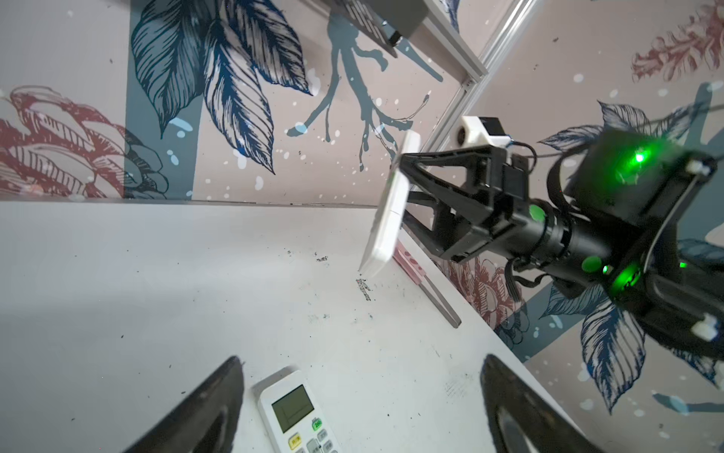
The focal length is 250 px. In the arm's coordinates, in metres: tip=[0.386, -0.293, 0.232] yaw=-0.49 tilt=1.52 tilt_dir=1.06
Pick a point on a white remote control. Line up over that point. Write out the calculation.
White remote control: pixel (298, 425)
Going straight down, the gripper lands: below the image
Error right in the image: about 0.038 m
Error up in the image: about 0.070 m
Image right, in the arm's axes = (cos(yaw), sin(yaw)) = (cos(-0.49), sin(-0.49)) = (0.882, -0.471)
Image up, in the arm's axes = (-sin(yaw), cos(yaw)) = (0.471, 0.882)
Move = error right * image right + error up * image up = 0.038 * (0.882, -0.471) + 0.070 * (0.471, 0.882) = (0.066, 0.044) m
Goal = tip + move = (0.386, -0.293) + (0.066, 0.044) = (0.452, -0.249) m
Length of the move = sqrt(0.066^2 + 0.044^2) = 0.079 m
Lined up before the move (within 0.02 m)? 0.079 >= 0.02, so no
